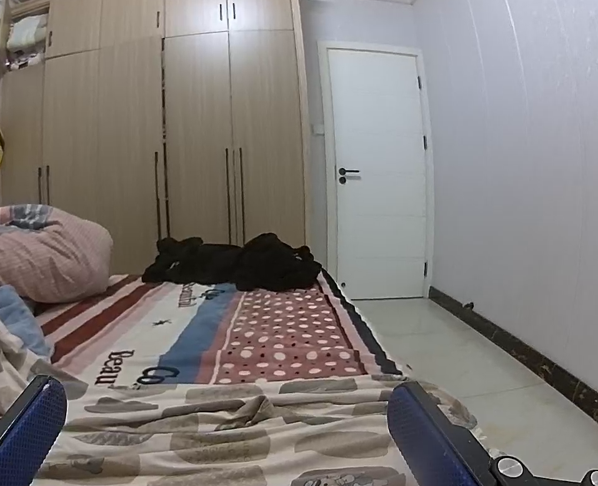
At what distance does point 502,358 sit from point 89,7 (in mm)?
3419

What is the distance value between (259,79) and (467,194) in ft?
5.085

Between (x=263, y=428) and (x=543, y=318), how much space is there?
178.4 centimetres

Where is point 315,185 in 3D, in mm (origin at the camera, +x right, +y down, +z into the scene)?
(135, -439, 2925)

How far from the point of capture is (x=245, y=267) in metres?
1.266

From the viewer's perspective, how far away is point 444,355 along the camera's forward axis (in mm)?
1956

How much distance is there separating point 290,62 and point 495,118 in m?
1.294

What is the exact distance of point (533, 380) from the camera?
156.3 cm

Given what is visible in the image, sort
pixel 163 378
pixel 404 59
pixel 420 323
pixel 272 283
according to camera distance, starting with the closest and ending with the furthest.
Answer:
pixel 163 378
pixel 272 283
pixel 420 323
pixel 404 59

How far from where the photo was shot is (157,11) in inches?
82.75

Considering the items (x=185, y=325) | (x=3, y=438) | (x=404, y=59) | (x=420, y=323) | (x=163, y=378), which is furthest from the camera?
(x=404, y=59)

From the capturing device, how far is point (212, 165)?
7.410ft

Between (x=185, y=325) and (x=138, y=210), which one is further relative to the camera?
(x=138, y=210)

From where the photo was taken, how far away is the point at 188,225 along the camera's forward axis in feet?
7.486

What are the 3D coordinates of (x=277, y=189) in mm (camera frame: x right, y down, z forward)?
(-124, -323, 2320)

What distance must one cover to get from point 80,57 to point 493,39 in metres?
2.613

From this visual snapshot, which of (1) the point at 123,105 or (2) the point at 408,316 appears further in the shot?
(2) the point at 408,316

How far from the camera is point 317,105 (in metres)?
2.855

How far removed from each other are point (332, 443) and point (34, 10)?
3224 mm

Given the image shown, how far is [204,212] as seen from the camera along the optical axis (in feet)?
7.497

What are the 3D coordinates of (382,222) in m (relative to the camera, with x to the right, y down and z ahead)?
(0.664, -0.164, 3.017)

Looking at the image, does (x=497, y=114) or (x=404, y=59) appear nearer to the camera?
(x=497, y=114)

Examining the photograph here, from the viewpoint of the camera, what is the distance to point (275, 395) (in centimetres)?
48.3
